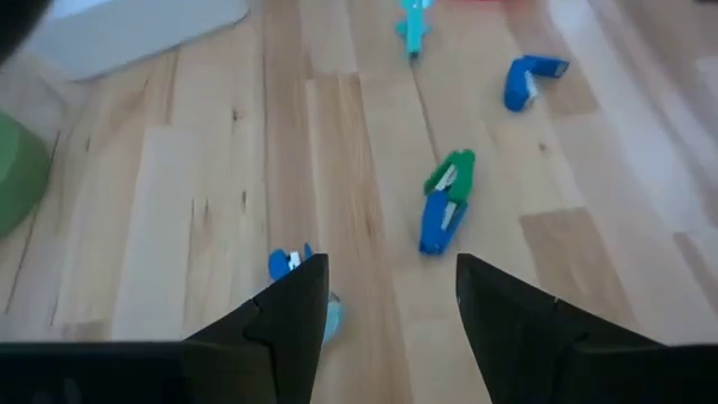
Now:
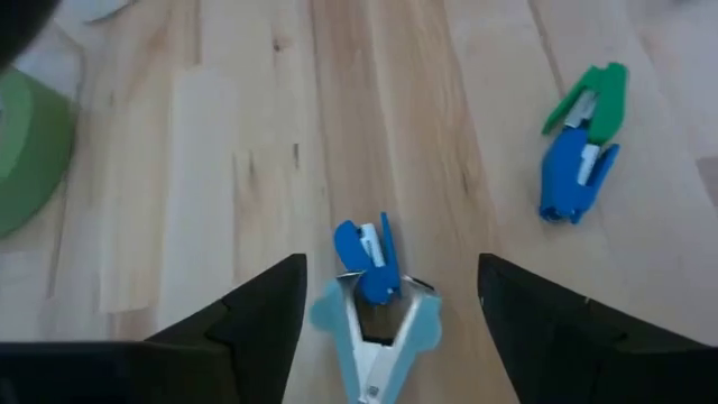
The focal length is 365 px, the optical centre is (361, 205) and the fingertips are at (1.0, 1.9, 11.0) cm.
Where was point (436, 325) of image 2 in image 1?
[335, 322]
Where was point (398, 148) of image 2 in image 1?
[322, 200]
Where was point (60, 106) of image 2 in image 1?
[39, 147]
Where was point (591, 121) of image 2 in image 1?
[451, 187]
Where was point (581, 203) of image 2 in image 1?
[442, 242]
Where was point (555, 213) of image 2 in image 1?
[425, 249]
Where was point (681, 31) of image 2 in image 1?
[513, 133]
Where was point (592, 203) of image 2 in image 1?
[449, 242]
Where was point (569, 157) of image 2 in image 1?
[437, 210]
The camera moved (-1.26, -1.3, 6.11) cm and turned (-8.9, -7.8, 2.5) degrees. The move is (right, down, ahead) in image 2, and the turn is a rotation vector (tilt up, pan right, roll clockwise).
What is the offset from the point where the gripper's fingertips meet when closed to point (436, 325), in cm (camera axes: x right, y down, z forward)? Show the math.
In image 1: (335, 322)
Lens distortion: small
Without the rotation = (335, 322) rotated by (8.9, 7.8, -2.5) degrees = (389, 262)
Parallax in y = 262 - 325 = -63 px
Pixels from centre = 262 - 205 = 57 px
Depth = (focal length × move down - pixels from centre × move ahead) / parallax = (365 × (-1.3) - 57 × 6.11) / (-63) = (-474.5 - 348.27) / (-63) = -822.77 / (-63) = 13.1 cm
Right of the camera = (x - centre x) × depth / focal length = (436 - 361) × 13.1 / 365 = 2.7 cm
Down from the camera = (y - centre y) × depth / focal length = (325 - 205) × 13.1 / 365 = 4.3 cm
From the fingertips = (right, down, depth) - fingertips = (2.7, 4.3, 13.1) - (1.0, 1.9, 11.0) = (1.7, 2.4, 2.1) cm
If I closed now, would that point be between the fingertips? no
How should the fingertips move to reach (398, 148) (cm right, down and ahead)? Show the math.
In image 1: (322, 200)
Lens distortion: small
Without the rotation = (322, 200) rotated by (8.9, 7.8, -2.5) degrees = (370, 143)
Parallax in x = 370 - 398 = -28 px
Pixels from centre = 370 - 361 = 9 px
Depth = (focal length × move right - pixels from centre × move ahead) / parallax = (365 × (-1.26) - 9 × 6.11) / (-28) = (-459.9 - 54.99) / (-28) = -514.89 / (-28) = 18.4 cm
Right of the camera = (x - centre x) × depth / focal length = (398 - 361) × 18.4 / 365 = 1.9 cm
Down from the camera = (y - centre y) × depth / focal length = (148 - 205) × 18.4 / 365 = -2.9 cm
From the fingertips = (right, down, depth) - fingertips = (1.9, -2.9, 18.4) - (1.0, 1.9, 11.0) = (0.9, -4.8, 7.4) cm
If I closed now, would that point be between the fingertips? no
